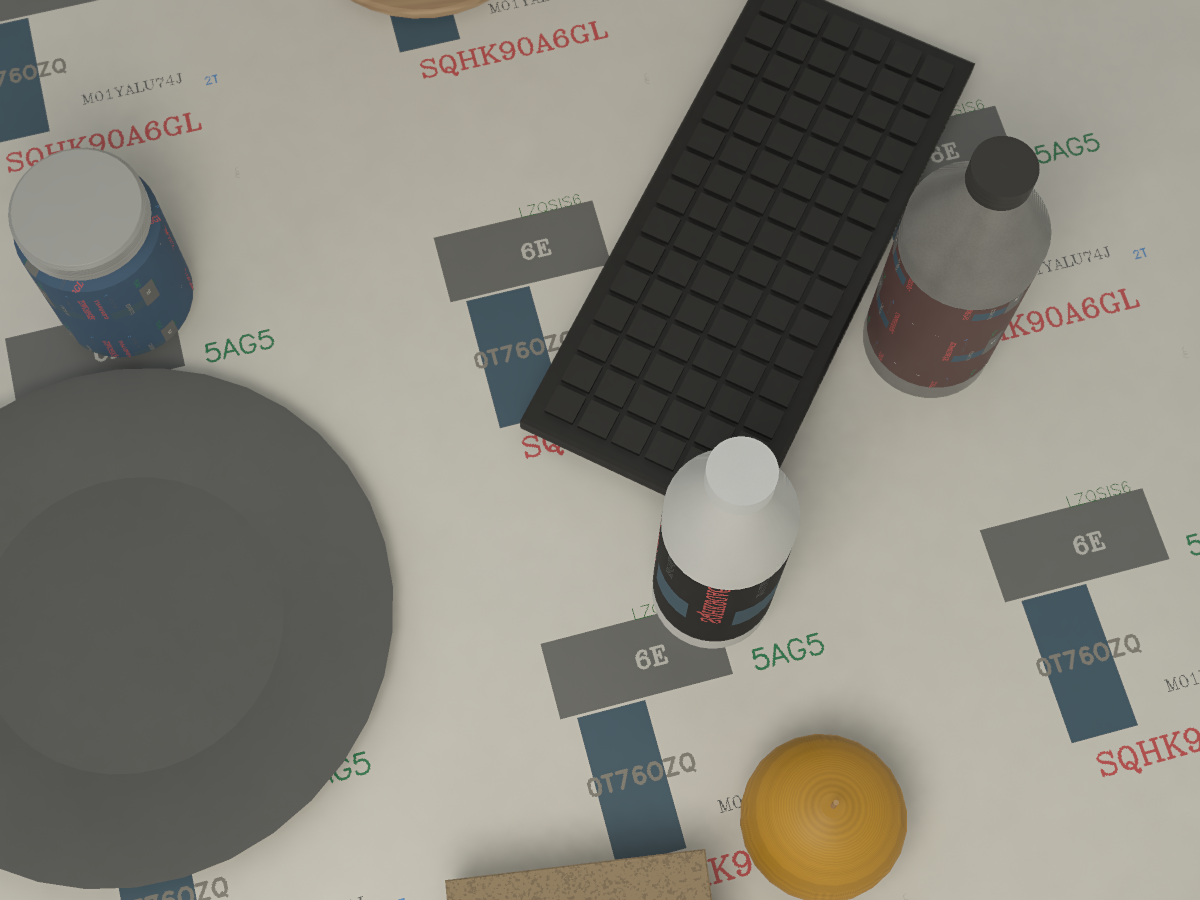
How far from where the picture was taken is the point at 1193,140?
1.02m

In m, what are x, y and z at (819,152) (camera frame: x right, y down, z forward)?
(0.119, -0.161, 0.998)

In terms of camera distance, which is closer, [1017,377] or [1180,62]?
[1017,377]

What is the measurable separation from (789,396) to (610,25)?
24.9 centimetres

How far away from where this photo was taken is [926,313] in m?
0.88

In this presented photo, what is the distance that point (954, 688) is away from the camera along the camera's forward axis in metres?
0.92

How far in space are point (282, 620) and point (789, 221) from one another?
0.34 m

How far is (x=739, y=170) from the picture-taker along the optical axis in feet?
3.27

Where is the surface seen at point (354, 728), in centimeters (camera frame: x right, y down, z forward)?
(-11.9, 13.5, 89.2)

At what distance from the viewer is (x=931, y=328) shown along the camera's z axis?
0.89 m

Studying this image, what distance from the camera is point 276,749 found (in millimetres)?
892

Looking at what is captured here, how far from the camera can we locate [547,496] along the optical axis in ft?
3.11

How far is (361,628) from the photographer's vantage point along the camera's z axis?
35.84 inches

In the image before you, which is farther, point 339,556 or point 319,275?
point 319,275

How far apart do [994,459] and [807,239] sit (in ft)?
0.50

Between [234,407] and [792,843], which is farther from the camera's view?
[234,407]

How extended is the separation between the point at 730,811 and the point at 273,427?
301 mm
